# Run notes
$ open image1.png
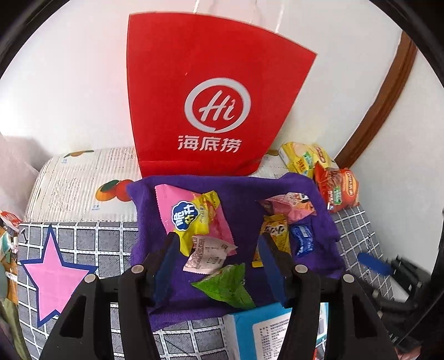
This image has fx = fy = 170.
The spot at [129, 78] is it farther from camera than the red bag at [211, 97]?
no
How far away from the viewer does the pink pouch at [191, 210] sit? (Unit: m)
0.208 meters
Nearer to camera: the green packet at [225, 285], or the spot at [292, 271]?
the spot at [292, 271]
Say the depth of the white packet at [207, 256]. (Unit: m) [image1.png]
0.192 meters
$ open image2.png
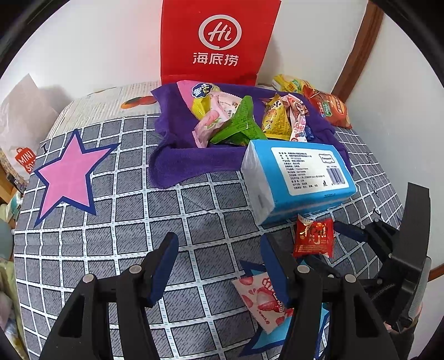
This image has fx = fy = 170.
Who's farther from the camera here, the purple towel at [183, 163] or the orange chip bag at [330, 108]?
the orange chip bag
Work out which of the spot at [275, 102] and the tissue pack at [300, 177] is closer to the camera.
the tissue pack at [300, 177]
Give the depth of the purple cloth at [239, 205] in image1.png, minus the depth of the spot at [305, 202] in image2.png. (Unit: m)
0.127 meters
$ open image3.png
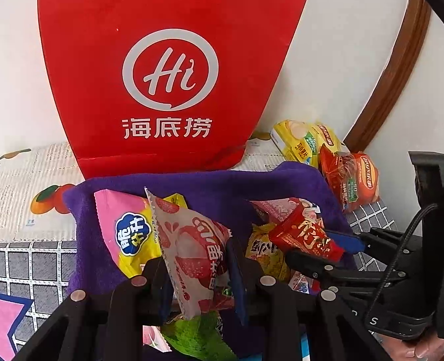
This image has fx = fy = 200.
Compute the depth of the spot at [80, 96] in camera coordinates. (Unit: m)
0.140 meters
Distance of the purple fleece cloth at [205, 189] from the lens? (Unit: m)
0.249 meters
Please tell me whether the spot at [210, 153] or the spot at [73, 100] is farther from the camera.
the spot at [210, 153]
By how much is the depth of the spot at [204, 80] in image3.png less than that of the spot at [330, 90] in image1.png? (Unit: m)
0.144 meters
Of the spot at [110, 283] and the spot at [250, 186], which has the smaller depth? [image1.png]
the spot at [110, 283]
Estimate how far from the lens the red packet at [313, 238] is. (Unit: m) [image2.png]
0.182 meters
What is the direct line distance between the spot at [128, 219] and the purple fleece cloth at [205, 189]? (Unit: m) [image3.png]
0.109 meters
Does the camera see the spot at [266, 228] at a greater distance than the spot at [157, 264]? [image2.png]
yes
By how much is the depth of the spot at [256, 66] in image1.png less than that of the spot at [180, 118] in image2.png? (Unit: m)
0.099 meters
